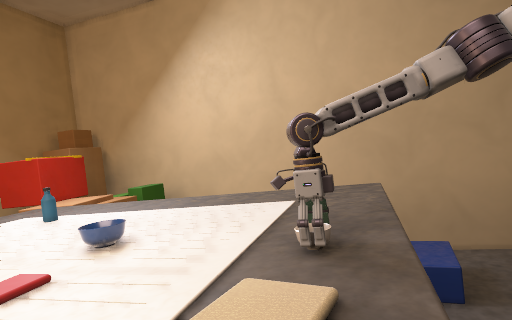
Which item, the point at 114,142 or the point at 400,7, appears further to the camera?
the point at 114,142

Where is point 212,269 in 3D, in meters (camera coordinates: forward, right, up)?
(0.623, -0.083, -0.210)

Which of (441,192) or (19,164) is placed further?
(441,192)

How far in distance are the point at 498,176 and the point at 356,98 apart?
257.2 centimetres

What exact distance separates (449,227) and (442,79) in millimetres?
2490

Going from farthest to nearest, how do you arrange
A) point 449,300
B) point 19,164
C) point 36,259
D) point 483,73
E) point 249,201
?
point 19,164, point 449,300, point 249,201, point 36,259, point 483,73

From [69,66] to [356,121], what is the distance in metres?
4.059

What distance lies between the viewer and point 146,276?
0.626 metres

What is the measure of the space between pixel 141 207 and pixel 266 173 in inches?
63.16

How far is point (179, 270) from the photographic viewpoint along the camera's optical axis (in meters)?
0.639

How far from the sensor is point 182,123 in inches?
133.75

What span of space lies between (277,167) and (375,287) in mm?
2633

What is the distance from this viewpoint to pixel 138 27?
3489 millimetres

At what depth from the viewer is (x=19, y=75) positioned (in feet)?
10.571

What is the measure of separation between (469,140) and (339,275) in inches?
103.70

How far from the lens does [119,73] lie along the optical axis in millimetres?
3597

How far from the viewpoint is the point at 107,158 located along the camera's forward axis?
371.4 cm

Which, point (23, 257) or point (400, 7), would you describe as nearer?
point (23, 257)

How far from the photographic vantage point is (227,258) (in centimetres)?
67.9

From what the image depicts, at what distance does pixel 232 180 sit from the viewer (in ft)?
10.712

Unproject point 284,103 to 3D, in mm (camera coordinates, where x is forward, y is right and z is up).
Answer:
(3060, 268, 531)

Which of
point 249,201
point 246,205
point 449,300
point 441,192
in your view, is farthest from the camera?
point 441,192

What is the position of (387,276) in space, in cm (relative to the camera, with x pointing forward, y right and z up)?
(52.0, 21.0, -18.6)
